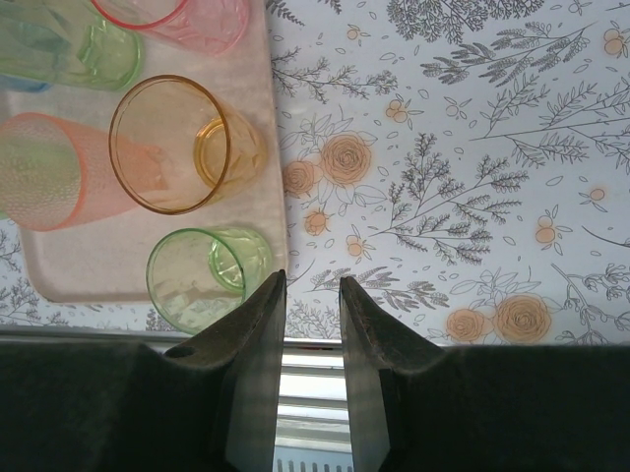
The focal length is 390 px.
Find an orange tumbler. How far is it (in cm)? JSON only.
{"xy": [177, 144], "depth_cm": 31.7}
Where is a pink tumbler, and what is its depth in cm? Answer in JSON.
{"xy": [48, 172], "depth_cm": 24.5}
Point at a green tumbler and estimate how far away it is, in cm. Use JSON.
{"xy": [202, 276], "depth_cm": 33.0}
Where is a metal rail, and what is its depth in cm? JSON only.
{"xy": [311, 363], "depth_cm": 33.5}
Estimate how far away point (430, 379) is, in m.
0.043
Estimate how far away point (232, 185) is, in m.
0.253
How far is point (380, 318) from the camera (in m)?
0.099
